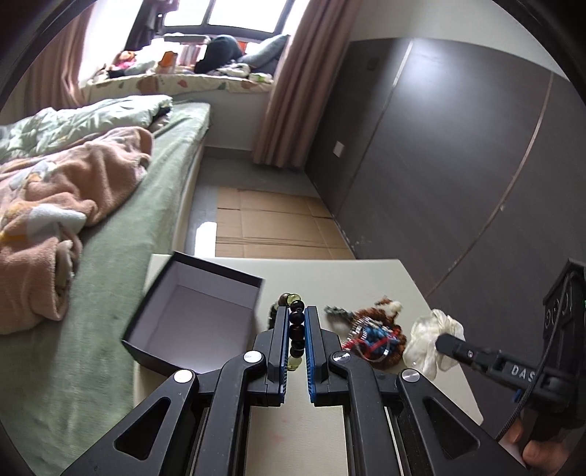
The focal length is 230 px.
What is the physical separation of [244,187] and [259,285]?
1.235 meters

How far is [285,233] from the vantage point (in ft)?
3.691

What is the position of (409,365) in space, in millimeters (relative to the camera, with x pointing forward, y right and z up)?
(193, 120, -116)

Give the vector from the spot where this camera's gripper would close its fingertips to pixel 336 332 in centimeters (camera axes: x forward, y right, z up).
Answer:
(14.2, 5.4, -6.5)

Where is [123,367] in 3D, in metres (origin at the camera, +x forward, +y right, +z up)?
(0.159, -0.174, -0.116)

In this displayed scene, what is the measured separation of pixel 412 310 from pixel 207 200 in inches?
44.24

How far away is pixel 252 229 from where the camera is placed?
1.076m

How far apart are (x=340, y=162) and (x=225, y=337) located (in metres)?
1.278

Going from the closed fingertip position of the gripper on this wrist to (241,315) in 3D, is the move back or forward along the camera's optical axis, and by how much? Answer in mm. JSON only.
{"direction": "forward", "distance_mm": 120}

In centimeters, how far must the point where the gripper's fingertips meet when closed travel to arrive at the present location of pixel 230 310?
14.5

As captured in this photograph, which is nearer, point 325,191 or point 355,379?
point 355,379

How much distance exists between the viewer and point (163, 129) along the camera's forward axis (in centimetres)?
61.6

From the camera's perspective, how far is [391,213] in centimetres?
88.9

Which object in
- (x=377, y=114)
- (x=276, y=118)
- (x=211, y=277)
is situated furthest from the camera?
(x=276, y=118)

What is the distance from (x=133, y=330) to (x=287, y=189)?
140.7cm

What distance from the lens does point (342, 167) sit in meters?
1.251

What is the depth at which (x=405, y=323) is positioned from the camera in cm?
30.9

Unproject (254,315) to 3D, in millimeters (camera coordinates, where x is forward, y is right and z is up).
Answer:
(256, -48, -72)

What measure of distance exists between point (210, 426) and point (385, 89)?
4.203 ft

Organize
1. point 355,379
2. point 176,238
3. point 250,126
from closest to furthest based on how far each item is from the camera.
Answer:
point 355,379, point 176,238, point 250,126

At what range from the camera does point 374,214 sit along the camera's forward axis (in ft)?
3.274

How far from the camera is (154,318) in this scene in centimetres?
19.4

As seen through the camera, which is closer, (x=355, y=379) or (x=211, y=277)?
(x=355, y=379)

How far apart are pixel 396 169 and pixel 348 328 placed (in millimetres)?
821

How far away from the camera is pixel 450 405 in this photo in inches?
1.80

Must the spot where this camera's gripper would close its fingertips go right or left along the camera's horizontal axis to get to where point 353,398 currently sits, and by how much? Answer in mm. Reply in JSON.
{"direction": "right", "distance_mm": 18}

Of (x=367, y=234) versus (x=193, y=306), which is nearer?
(x=193, y=306)
